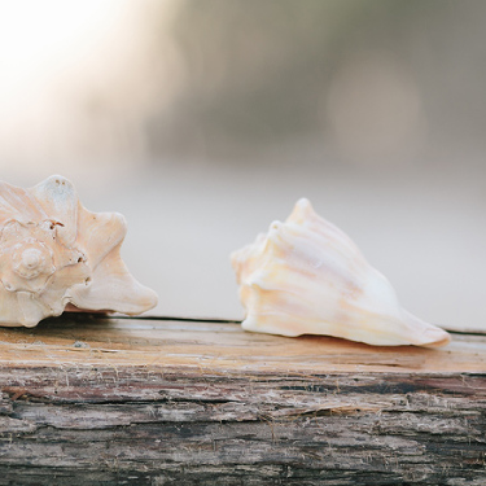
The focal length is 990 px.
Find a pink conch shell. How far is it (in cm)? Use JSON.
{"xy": [322, 287], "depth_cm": 40.9}
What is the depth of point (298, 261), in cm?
41.3
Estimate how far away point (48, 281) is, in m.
0.377
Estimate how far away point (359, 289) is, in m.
0.410
